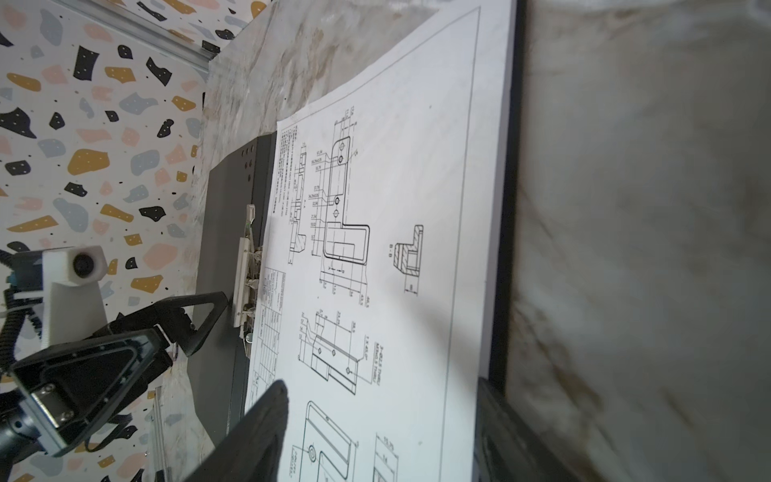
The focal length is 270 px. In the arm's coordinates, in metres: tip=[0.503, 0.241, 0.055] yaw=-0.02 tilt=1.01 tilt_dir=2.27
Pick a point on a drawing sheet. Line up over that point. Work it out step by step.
Drawing sheet: pixel (373, 315)
Where the gripper would land: (424, 377)
Error right in the image ≈ -0.030 m
Error up in the image ≈ 0.022 m
Image right, in the arm's axes = (cos(yaw), sin(yaw)) = (cos(-0.02), sin(-0.02)) = (1.000, -0.020)
Image up, in the arm's axes = (-sin(yaw), cos(yaw)) = (0.020, 1.000)
Move = error right · image right + error up · image up = -0.030 · (1.000, -0.020) + 0.022 · (0.020, 1.000) = (-0.030, 0.023) m
Goal = tip + move = (0.503, 0.241) + (-0.030, 0.023) = (0.473, 0.264) m
Length of the move = √((-0.030)² + 0.023²) = 0.038 m
Lined up before moving (within 0.02 m)? 0.038 ≥ 0.02, so no
